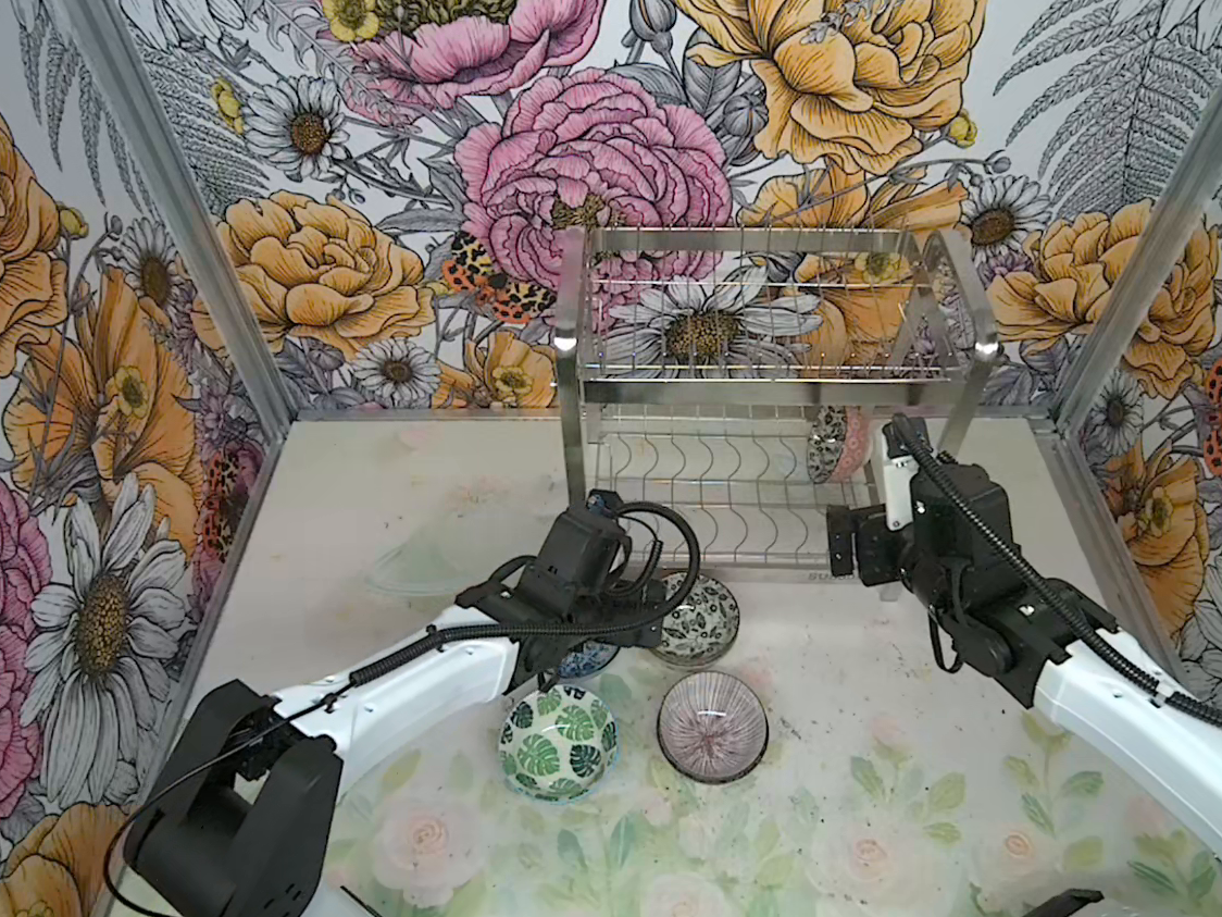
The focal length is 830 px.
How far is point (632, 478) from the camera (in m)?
1.110
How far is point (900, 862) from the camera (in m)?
0.838
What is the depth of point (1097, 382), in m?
1.208
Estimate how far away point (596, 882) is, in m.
0.817
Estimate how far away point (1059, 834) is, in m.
0.857
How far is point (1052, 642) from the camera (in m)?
0.547
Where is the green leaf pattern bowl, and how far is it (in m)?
(558, 742), 0.880 m
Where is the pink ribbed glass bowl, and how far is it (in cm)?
(713, 727), 89.8 cm
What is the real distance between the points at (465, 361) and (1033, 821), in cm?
91.4
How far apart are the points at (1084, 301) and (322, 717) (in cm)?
110.1
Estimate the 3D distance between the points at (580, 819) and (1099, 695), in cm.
53.4
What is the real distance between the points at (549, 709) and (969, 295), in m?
0.588
